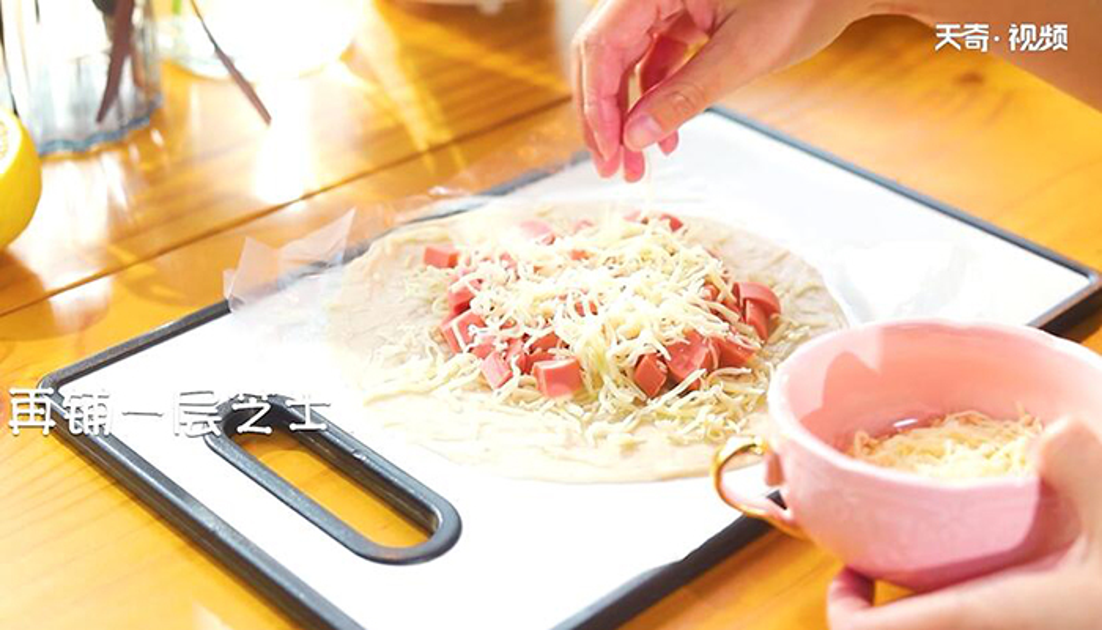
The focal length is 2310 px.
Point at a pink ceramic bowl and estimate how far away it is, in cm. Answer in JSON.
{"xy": [912, 503], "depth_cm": 77.0}
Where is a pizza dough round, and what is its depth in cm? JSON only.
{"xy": [532, 430], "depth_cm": 94.7}
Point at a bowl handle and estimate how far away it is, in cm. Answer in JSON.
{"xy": [751, 500], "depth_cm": 82.9}
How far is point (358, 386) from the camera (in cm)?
98.2
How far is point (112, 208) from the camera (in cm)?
114.2
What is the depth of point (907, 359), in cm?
85.0
